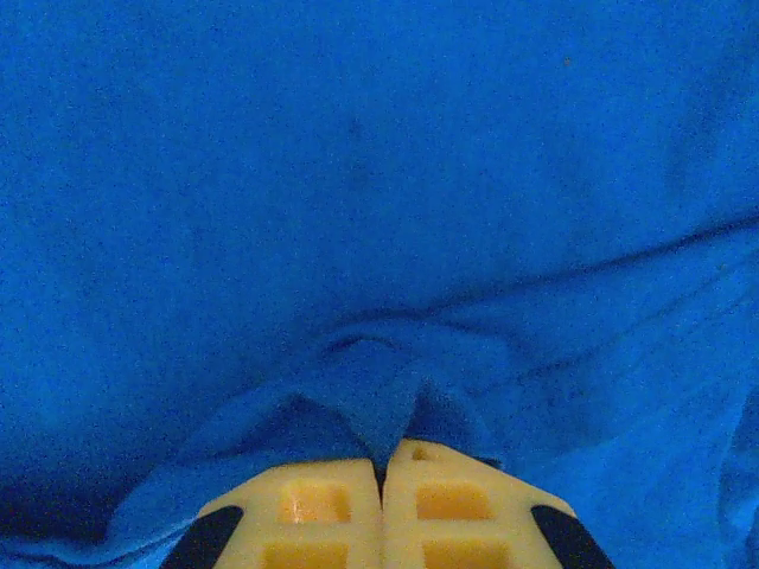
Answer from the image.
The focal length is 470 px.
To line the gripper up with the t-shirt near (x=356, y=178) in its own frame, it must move 4.9 centimetres up.
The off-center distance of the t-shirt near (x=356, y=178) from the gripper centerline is 0.6 centimetres left.
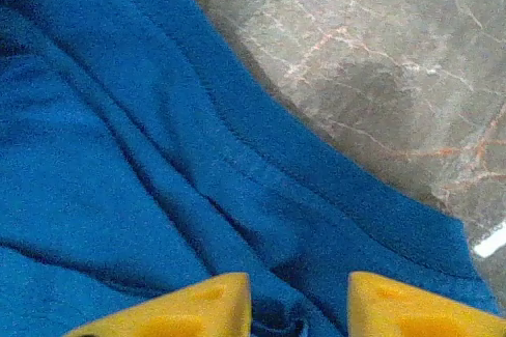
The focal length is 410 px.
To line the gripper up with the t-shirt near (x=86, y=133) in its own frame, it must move 1.5 centimetres up.
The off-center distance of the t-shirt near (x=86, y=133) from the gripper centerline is 7.1 centimetres left.
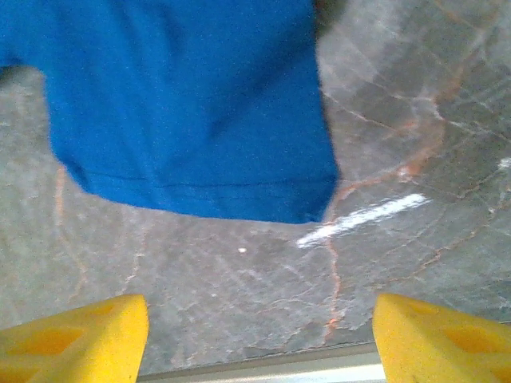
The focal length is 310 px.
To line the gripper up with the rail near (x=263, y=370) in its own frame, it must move 13.5 centimetres down.
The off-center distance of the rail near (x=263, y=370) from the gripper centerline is 0.3 centimetres right.
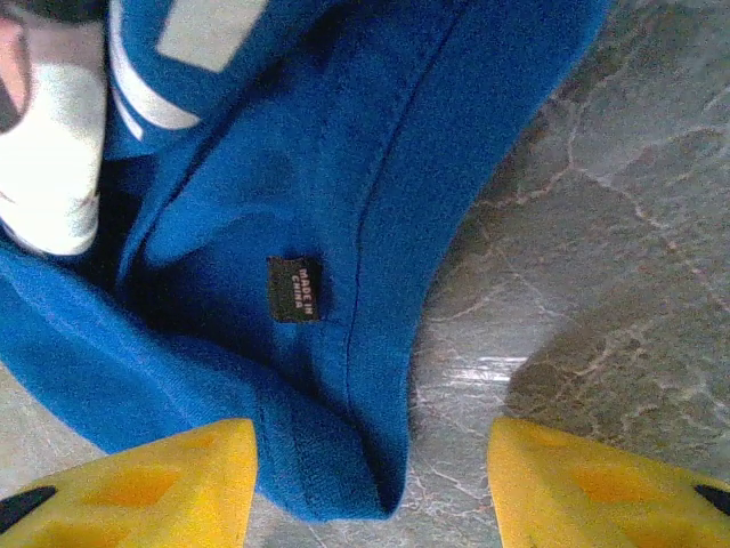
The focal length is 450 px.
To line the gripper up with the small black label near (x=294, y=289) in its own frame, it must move 2.7 centimetres up.
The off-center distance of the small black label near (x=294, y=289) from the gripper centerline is 1.7 centimetres left.
